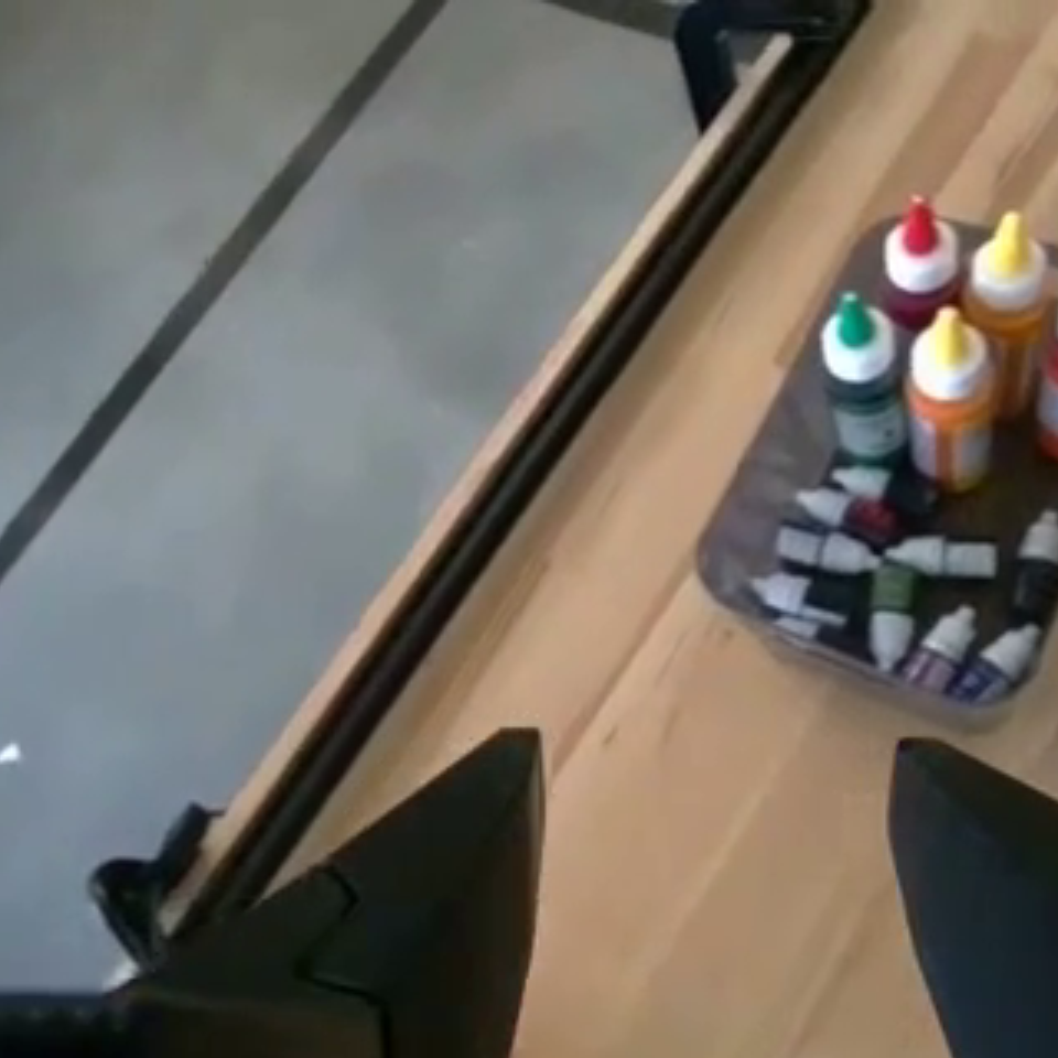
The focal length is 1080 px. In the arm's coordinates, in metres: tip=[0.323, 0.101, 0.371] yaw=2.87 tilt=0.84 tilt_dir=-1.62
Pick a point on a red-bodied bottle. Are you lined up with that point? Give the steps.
Red-bodied bottle: at (920, 252)
Spot straight below the gripper: (886, 1044)
Gap right in the picture ≈ 0.047 m
Gap up in the picture ≈ 0.286 m
Picture right, in the arm's axes = (cos(yaw), sin(yaw)) = (cos(2.87), sin(2.87)) = (-0.963, 0.268)
Picture up, in the arm's axes = (-sin(yaw), cos(yaw)) = (-0.268, -0.963)
Move = gap right × picture right + gap up × picture up = 0.047 × (-0.963, 0.268) + 0.286 × (-0.268, -0.963) = (-0.122, -0.263) m
New position = tip + move = (0.323, 0.101) + (-0.122, -0.263) = (0.201, -0.162) m
Length of the move = √((-0.122)² + (-0.263)²) = 0.290 m
Lined up (within 0.02 m)? 0.290 ≥ 0.02, so no
